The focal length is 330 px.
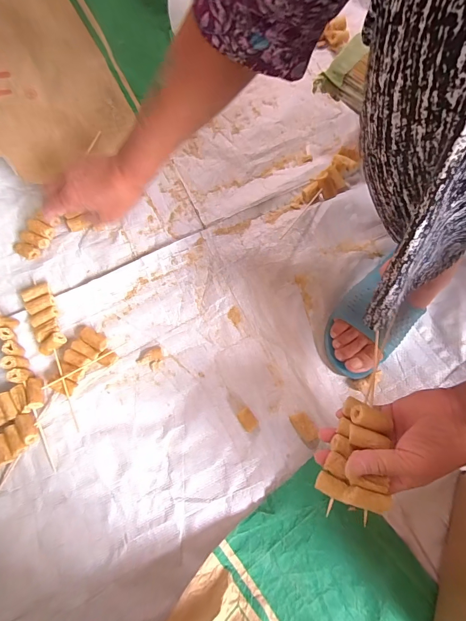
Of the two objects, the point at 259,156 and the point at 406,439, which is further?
the point at 259,156

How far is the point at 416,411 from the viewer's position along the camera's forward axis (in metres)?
0.317

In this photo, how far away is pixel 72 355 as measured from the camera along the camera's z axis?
453 mm

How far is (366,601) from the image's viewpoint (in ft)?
1.256

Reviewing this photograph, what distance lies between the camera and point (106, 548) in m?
0.404

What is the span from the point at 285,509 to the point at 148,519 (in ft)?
0.556

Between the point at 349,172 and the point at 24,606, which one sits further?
the point at 349,172

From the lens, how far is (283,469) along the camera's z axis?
427mm

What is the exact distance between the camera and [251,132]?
0.577m

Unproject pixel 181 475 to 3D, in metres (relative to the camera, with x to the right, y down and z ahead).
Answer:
(-0.066, 0.211, 0.427)

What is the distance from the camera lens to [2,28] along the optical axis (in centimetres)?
53.2

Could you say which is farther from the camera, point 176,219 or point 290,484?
point 176,219

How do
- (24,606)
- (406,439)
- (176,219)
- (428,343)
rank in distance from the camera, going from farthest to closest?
1. (176,219)
2. (428,343)
3. (24,606)
4. (406,439)

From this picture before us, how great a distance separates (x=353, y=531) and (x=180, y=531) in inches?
8.24

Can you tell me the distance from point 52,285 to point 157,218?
188mm

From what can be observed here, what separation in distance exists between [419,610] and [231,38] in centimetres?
61.5

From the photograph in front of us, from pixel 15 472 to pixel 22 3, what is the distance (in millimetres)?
685

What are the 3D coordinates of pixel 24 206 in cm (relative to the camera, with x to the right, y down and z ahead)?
(-34.2, -17.1, 54.6)

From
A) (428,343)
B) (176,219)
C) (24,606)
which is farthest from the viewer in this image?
(176,219)

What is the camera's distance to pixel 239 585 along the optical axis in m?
0.380

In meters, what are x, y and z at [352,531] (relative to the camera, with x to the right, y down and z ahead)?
(0.143, 0.265, 0.399)

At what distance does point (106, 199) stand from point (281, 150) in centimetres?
31.9

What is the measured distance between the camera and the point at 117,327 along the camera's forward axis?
18.93 inches
